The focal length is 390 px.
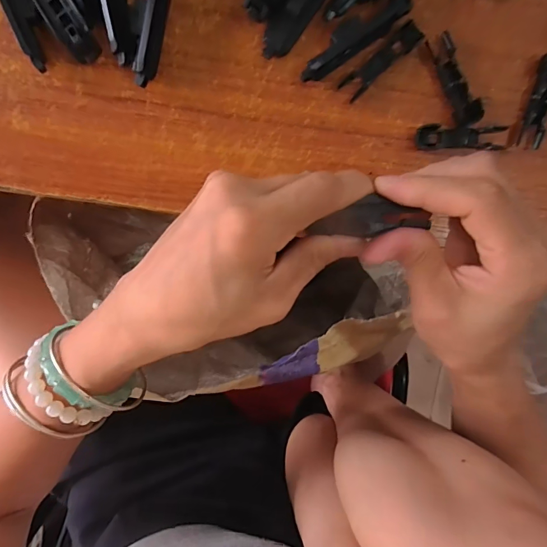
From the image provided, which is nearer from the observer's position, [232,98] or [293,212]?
[293,212]

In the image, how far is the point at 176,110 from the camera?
0.24 m

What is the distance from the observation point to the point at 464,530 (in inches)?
6.36

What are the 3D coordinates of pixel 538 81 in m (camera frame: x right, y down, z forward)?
(0.165, -0.119, 0.240)

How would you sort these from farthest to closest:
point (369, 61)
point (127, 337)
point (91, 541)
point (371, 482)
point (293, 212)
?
point (91, 541), point (369, 61), point (371, 482), point (127, 337), point (293, 212)

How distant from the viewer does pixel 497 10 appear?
0.23 metres

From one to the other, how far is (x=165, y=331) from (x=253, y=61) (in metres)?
0.17

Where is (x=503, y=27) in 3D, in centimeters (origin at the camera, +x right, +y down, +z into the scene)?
(14.1, -15.1, 23.6)

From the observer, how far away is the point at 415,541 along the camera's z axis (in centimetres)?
16.8

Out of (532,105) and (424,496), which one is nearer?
(424,496)

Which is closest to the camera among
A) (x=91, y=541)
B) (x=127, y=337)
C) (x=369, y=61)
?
(x=127, y=337)

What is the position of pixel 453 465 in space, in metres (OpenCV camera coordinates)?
(0.097, 0.104, 0.208)

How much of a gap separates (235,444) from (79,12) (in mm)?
367

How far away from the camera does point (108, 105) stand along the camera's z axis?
0.779 feet

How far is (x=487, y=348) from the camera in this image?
0.18m

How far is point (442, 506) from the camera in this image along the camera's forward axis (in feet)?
0.58

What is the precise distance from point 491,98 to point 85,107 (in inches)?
9.97

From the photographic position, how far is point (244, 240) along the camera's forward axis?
14.3cm

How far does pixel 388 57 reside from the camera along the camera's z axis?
23.5cm

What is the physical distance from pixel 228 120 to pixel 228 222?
0.411 feet

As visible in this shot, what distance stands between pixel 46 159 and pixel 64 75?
5.1 cm

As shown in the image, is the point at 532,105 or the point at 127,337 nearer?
the point at 127,337

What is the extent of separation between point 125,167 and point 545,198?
0.27m
